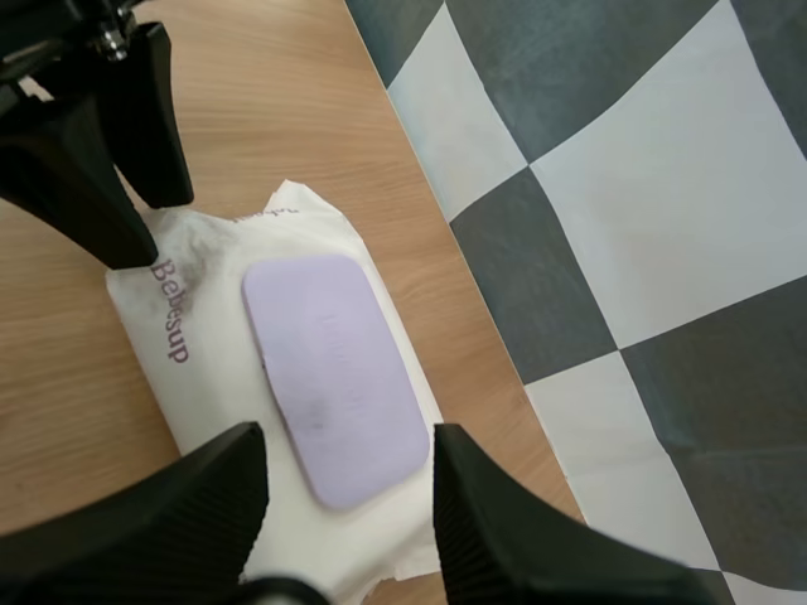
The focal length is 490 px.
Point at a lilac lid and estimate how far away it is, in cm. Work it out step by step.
Location: (336, 378)
Edge pixels: (293, 260), (381, 491)
Size in the image = √((381 - 293)² + (491 - 260)²) = 247 px
Real size ≈ 10.8 cm
Distance = focal length · real size / size in the image = 490 · 10.8 / 247 = 21.4 cm
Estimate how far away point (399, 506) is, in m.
0.214
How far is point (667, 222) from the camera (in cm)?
30.2
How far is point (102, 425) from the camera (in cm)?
22.1
